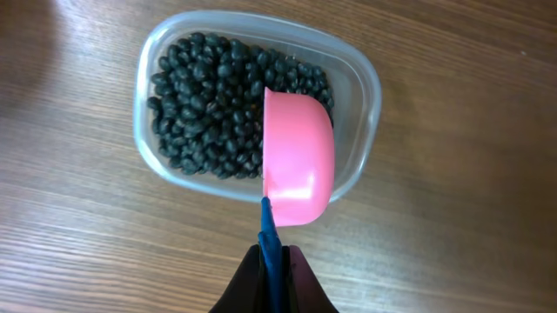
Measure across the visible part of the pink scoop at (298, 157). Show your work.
Real size ≈ 3.1 cm
Edges: (263, 157), (333, 157)
Size in pixels = 333 - 263 = 70 px
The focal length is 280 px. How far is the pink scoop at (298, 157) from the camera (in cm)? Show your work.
Depth = focal length × real size / size in pixels = 280 × 3.1 / 70 = 12.4 cm
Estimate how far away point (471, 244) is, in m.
0.299
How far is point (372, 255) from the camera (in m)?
0.298
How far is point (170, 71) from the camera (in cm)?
18.4
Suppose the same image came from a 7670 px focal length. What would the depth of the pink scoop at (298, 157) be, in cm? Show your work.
Depth = focal length × real size / size in pixels = 7670 × 3.1 / 70 = 339.7 cm
